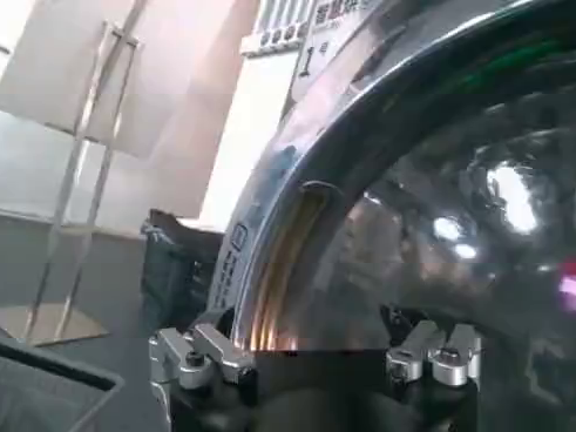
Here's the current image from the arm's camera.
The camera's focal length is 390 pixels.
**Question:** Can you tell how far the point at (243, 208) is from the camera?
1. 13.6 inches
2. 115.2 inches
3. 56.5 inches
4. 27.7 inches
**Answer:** 1.

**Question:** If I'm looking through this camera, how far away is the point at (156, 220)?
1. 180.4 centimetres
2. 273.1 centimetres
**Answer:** 1.

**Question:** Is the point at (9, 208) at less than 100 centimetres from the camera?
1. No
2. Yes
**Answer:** 1.

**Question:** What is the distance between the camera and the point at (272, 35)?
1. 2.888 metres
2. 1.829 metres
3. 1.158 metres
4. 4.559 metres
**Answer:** 2.

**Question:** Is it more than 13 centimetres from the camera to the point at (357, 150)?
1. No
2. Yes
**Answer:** 2.

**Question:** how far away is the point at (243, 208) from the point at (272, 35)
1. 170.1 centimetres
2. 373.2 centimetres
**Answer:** 1.

